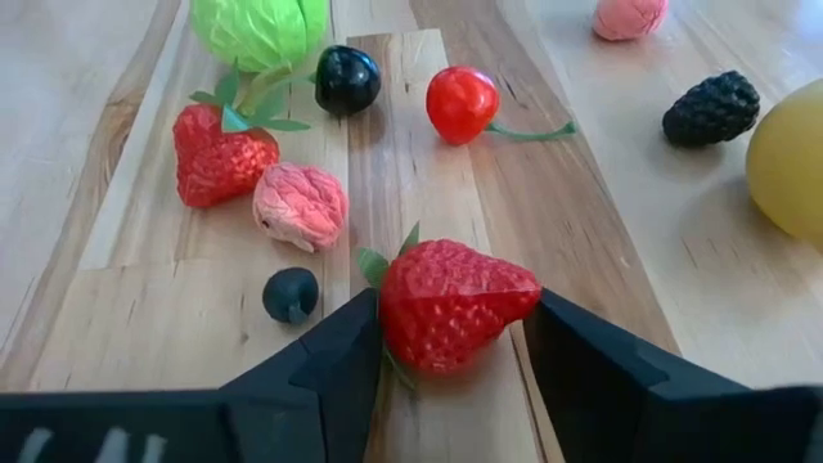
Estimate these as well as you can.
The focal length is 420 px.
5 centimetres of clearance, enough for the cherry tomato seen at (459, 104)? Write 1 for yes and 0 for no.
1
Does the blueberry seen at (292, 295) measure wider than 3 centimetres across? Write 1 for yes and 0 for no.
0
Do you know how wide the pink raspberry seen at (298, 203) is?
2.7 centimetres
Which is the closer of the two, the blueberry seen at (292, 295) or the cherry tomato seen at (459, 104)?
the blueberry
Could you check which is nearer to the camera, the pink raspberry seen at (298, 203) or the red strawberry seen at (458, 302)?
the red strawberry
